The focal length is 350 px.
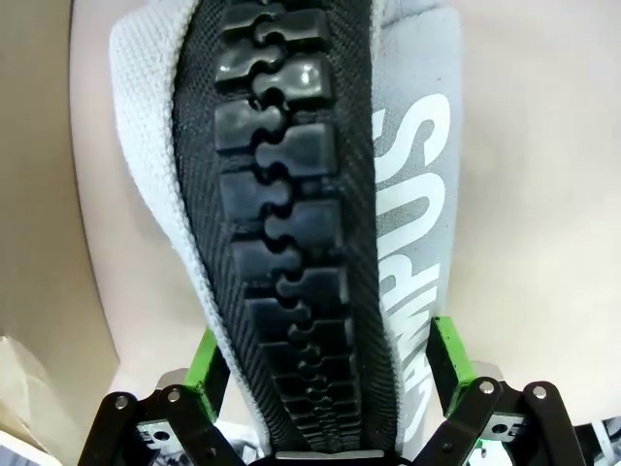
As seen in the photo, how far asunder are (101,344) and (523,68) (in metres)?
0.229

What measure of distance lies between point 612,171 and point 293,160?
0.152 m

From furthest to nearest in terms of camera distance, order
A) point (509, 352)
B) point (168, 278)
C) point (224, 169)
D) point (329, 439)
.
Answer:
point (509, 352) → point (168, 278) → point (329, 439) → point (224, 169)

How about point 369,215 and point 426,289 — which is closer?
point 369,215

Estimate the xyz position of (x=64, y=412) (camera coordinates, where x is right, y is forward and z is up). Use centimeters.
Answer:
(-11.1, 11.9, -7.7)

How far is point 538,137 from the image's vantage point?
11.1 cm

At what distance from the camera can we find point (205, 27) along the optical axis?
5.2 cm

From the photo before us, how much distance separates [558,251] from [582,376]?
0.148 m

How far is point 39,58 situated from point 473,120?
0.487 feet

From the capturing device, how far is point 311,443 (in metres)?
0.091

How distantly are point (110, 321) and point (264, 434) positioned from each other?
12.3cm

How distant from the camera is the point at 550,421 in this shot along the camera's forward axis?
0.074 metres

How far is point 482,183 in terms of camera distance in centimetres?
12.3

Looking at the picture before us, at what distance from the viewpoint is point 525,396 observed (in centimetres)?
8.7

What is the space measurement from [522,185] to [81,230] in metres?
0.185

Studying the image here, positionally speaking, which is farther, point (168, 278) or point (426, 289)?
point (168, 278)

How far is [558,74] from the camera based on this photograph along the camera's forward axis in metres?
0.097

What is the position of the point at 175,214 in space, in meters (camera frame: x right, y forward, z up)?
(-0.026, 0.065, 0.005)

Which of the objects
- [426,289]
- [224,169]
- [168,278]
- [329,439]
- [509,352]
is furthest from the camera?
[509,352]

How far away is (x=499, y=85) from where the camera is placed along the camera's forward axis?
0.335 feet

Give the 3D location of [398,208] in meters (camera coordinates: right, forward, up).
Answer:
(0.024, 0.095, 0.009)

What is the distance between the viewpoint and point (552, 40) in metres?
0.090

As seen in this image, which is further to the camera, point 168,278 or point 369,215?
point 168,278
